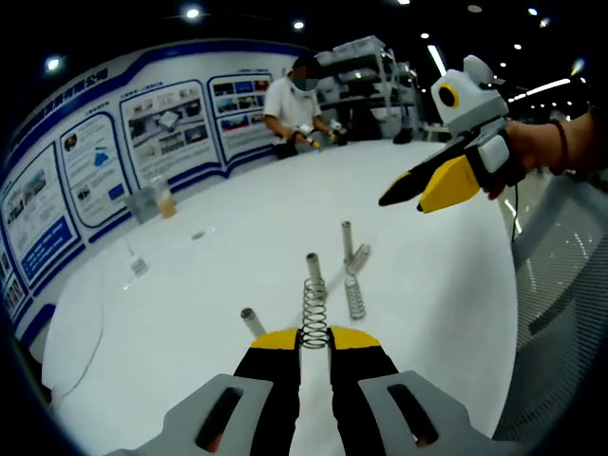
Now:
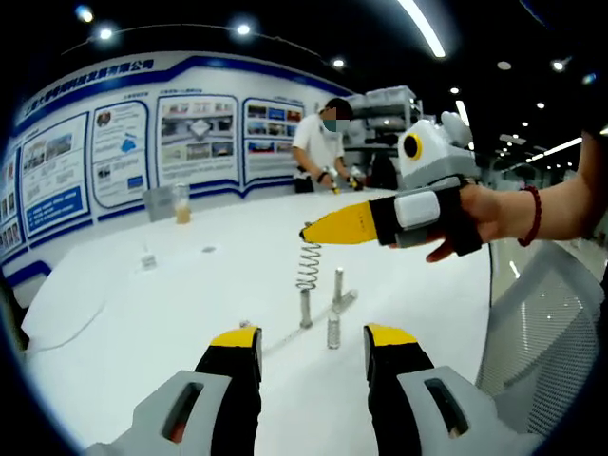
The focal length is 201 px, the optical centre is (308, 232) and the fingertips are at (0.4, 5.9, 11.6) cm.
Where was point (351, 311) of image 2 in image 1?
[367, 269]
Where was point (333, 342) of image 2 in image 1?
[355, 311]
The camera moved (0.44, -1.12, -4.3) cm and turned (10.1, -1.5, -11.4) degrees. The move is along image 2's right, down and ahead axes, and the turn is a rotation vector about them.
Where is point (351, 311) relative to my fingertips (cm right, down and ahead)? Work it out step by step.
Same point in image 1: (367, 269)
Lens distortion: small
Without the rotation = (367, 269) rotated by (-10.1, 1.5, 11.4) degrees = (363, 320)
Parallax in x = 363 - 351 = 12 px
Pixels from centre = 363 - 308 = 55 px
Depth = (focal length * move right - pixels from centre * move ahead) / parallax = (201 * 0.44 - 55 * (-4.3)) / 12 = (88.44 - (-236.5)) / 12 = 324.94 / 12 = 27.1 cm
Right of the camera ≈ 6.1 cm
Down from the camera ≈ 11.3 cm
From the fingertips = (right, down, depth) - fingertips = (6.1, 11.3, 27.1) - (0.4, 5.9, 11.6) = (5.7, 5.4, 15.5) cm
If I closed now, would that point be between the fingertips? no
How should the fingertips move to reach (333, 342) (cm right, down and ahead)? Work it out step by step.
Same point in image 1: (355, 311)
Lens distortion: too large to triangulate
Depth by eye ≈ 21.7 cm
Right of the camera ≈ 3.0 cm
Down from the camera ≈ 13.3 cm
From the fingertips = (right, down, depth) - fingertips = (3.0, 13.3, 21.7) - (0.4, 5.9, 11.6) = (2.6, 7.4, 10.1) cm
If I closed now, would that point be between the fingertips? no
